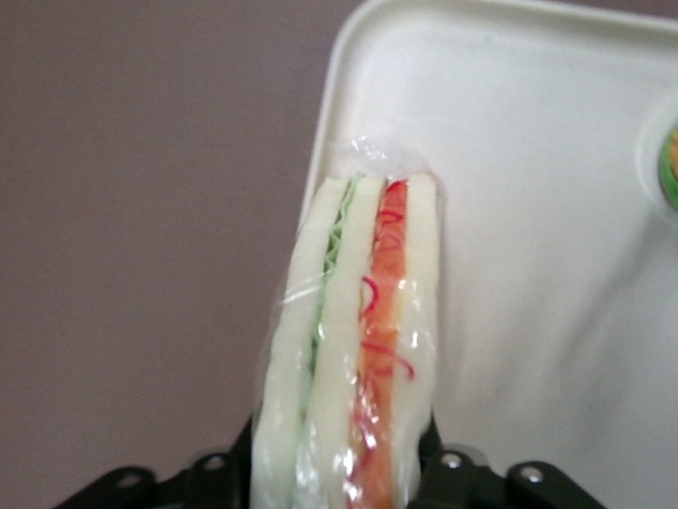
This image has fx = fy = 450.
> how do i move the hand so it points straight at the tray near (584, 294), left/right and up/down
Give it in centimeters. Answer in JSON. Positive means left and up.
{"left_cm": -9.5, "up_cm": 3.8}
> What's the remaining forward stroke to the tray? Give it in centimeters. Answer in JSON.
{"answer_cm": 3.2}
